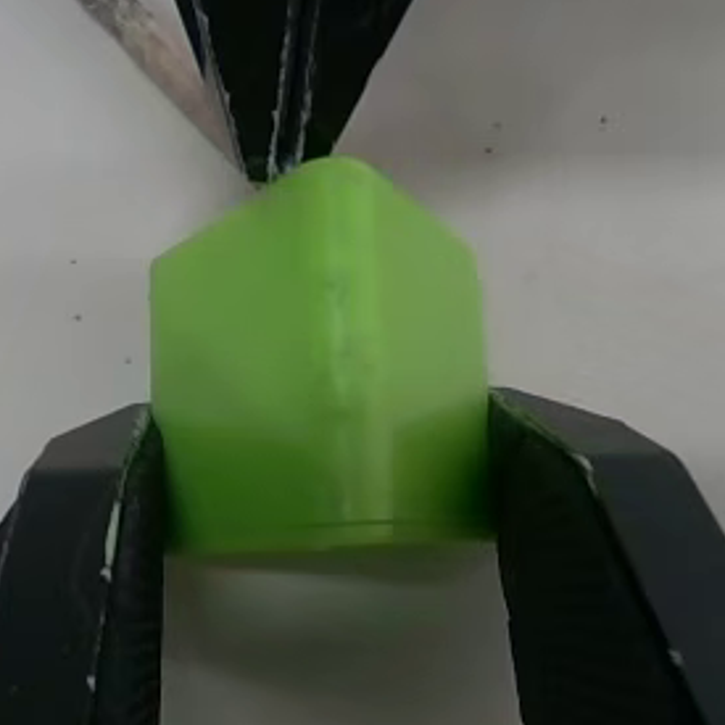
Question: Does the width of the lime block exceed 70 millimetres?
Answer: no

